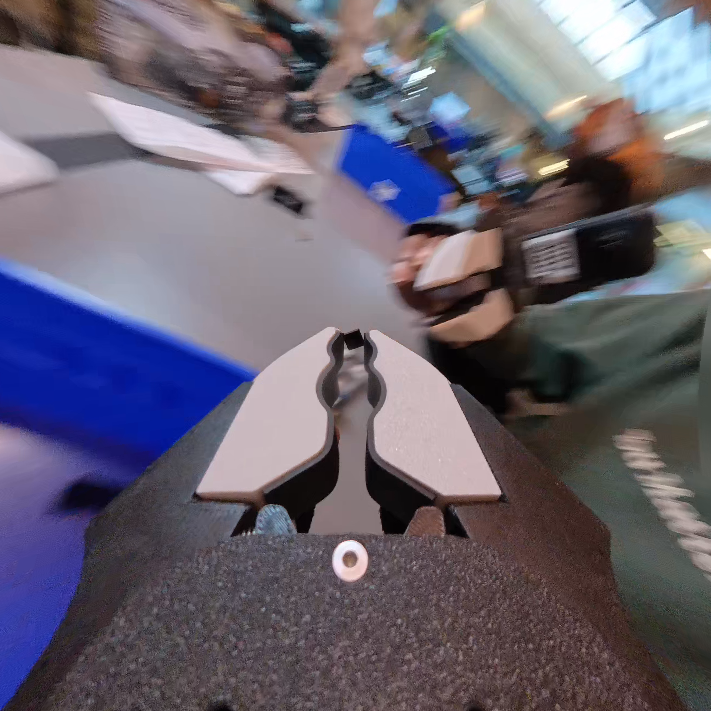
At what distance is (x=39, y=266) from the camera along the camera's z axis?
22.8 centimetres

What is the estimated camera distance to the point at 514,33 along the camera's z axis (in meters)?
4.09

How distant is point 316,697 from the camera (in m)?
0.04

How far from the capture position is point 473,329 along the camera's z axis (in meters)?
0.19

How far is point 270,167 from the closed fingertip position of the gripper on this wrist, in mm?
489

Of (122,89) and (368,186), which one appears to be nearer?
(122,89)

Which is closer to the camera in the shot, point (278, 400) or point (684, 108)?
point (278, 400)

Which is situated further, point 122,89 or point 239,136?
point 239,136

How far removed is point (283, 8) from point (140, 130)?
3.16m

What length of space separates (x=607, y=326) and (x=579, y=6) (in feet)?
20.12

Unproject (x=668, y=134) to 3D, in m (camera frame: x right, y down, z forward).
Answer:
(4.108, -2.906, 3.918)

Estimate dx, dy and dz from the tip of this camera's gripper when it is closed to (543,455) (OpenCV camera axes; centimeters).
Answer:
(20.5, 11.8, 18.0)

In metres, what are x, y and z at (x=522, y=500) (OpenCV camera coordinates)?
(0.035, 0.030, 0.062)

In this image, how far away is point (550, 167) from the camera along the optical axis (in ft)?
13.18

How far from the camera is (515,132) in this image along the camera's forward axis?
4.47 metres

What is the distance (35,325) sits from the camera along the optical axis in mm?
137

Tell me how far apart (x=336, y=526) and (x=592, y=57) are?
20.866ft

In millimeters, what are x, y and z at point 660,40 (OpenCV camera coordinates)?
(3610, -3724, 3527)

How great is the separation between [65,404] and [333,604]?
20.8cm

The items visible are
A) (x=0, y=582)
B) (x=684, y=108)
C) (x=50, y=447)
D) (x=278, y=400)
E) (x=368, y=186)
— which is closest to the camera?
(x=278, y=400)

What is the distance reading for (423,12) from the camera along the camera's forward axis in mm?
4289

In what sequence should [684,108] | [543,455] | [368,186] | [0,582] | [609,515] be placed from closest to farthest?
[0,582]
[609,515]
[543,455]
[368,186]
[684,108]

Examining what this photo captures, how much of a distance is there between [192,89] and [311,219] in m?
0.28

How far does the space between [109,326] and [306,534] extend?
0.459ft

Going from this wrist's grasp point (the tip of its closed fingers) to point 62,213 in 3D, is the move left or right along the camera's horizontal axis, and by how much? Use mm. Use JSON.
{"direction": "left", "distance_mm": 260}

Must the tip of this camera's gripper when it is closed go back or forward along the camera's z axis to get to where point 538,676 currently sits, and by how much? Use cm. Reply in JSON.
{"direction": "back", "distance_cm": 10.5}

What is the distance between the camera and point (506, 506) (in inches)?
2.41
